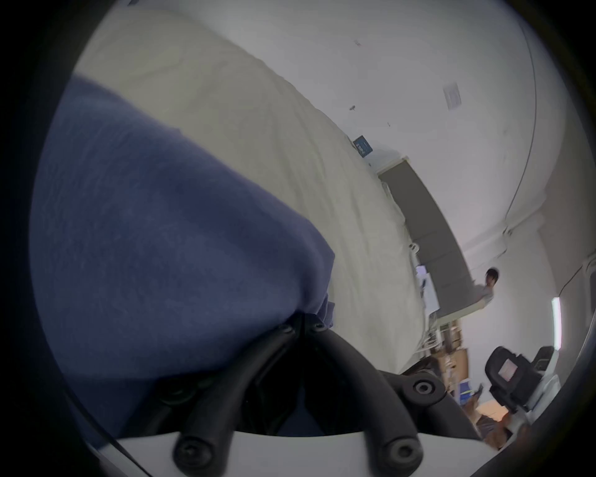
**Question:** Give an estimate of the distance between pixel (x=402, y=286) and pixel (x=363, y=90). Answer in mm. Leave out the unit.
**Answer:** 1097

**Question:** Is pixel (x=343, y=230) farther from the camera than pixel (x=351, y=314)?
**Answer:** Yes.

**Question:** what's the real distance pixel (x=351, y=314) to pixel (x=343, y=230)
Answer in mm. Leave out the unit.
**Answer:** 119

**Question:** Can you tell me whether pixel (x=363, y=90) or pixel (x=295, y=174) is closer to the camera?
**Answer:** pixel (x=295, y=174)

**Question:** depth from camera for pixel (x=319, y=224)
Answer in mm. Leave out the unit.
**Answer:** 201

